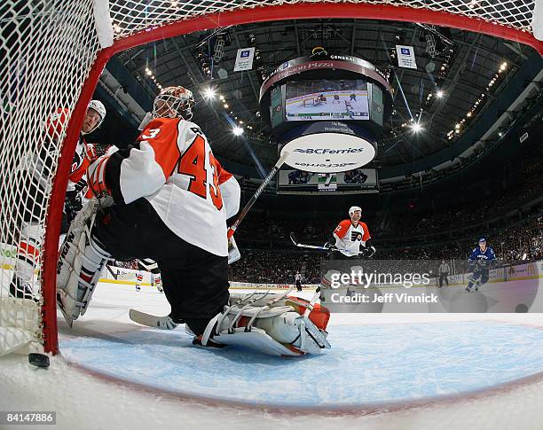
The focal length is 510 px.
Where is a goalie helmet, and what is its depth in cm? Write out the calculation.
Position in the image: (174, 103)
Opposite edges: (153, 105), (193, 101)
Size in the image = √((193 - 153)² + (105 - 101)²) = 40 px
Actual size ≈ 25.1 cm
Depth = focal length · actual size / size in the image = 510 · 25.1 / 40 = 320.0 cm
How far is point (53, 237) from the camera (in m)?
2.38
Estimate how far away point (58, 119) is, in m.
2.49
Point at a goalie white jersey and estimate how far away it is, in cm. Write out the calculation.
Position in the image: (177, 182)
Opposite edges: (136, 143), (226, 240)
Size in the image = √((226 - 136)² + (240 - 143)²) = 132 px
Actual size ≈ 71.8 cm
Depth = focal length · actual size / size in the image = 510 · 71.8 / 132 = 277.4 cm
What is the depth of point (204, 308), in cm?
282.6
